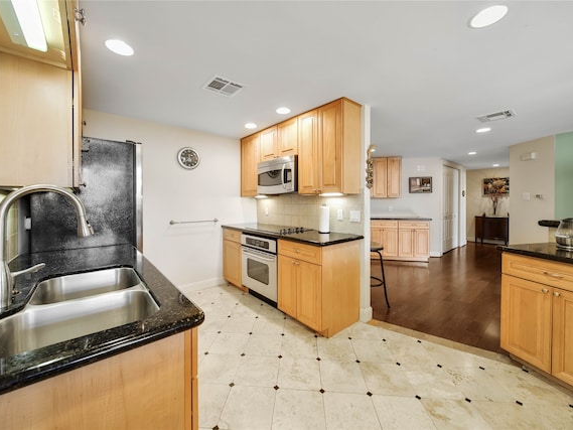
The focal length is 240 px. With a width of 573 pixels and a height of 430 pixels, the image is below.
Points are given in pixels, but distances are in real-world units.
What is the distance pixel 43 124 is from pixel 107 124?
191cm

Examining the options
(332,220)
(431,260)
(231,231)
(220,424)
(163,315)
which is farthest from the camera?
(431,260)

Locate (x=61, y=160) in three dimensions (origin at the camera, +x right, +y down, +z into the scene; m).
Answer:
(-1.13, -0.27, 1.21)

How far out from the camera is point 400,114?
2.90 metres

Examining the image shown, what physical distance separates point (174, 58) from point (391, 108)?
2.18m

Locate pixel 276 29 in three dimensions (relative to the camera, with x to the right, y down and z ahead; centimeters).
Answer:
(-6, -112, 148)

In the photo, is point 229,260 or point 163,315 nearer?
point 163,315

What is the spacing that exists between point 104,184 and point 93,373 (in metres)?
2.07

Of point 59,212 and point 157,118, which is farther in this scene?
point 157,118

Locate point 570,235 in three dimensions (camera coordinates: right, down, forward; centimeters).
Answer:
(212, 15, 185)

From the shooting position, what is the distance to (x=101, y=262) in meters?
1.53

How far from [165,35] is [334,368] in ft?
8.45

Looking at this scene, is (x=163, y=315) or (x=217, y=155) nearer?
(x=163, y=315)

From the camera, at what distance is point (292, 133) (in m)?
2.91

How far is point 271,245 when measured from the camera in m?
2.71

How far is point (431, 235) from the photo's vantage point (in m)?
5.76

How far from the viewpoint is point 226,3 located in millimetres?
1287

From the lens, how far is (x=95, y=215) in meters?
2.16

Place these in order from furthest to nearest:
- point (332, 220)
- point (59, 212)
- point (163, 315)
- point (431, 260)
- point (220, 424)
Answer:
point (431, 260) → point (332, 220) → point (59, 212) → point (220, 424) → point (163, 315)

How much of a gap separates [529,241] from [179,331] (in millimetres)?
5673

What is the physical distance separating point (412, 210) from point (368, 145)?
13.1ft

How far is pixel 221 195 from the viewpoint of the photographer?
145 inches

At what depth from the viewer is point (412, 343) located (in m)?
2.17
